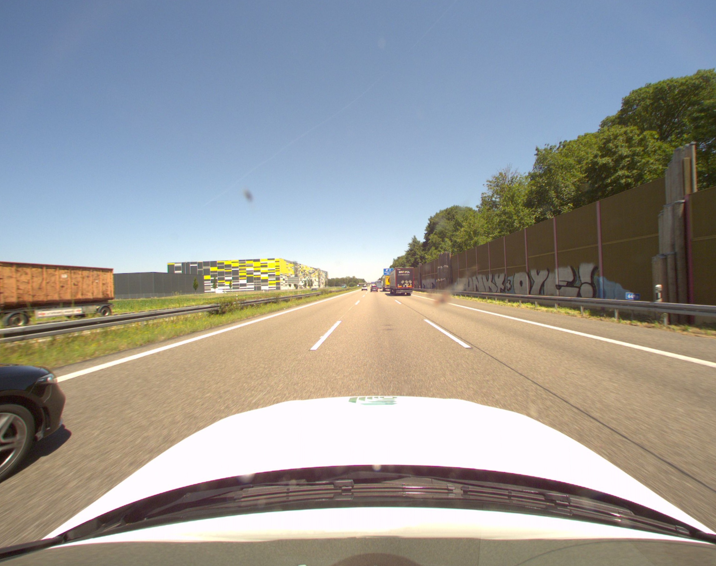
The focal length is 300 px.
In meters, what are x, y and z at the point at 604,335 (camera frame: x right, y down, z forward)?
(6.86, 1.44, 8.04)

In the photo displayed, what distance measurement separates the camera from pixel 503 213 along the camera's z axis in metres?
30.8

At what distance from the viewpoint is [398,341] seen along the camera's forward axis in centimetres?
799

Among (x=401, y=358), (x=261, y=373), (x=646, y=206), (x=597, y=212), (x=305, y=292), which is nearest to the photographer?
(x=261, y=373)

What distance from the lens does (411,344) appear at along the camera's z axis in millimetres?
7632

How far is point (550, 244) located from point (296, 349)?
21.0m

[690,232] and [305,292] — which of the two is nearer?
[690,232]

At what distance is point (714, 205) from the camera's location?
946 centimetres

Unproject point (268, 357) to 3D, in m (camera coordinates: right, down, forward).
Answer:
(-1.94, 1.60, 6.56)

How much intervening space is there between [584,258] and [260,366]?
19.8 metres

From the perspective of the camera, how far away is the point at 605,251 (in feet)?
52.4

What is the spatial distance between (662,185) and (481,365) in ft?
47.2

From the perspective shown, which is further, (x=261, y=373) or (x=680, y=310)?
(x=680, y=310)

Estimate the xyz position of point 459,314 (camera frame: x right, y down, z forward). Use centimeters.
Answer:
(512, 157, 1477)

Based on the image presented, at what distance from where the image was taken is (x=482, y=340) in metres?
7.89

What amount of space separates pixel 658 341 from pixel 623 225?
34.9 ft

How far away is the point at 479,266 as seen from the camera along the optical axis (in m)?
35.8

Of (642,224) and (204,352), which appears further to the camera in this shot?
(642,224)

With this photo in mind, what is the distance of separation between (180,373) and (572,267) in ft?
71.5

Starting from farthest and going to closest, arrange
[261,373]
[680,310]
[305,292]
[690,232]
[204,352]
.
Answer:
[305,292], [690,232], [680,310], [204,352], [261,373]

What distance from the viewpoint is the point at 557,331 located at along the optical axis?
9.09 meters

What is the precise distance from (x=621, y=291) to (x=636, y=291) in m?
0.89

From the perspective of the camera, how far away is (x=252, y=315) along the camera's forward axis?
16.5m
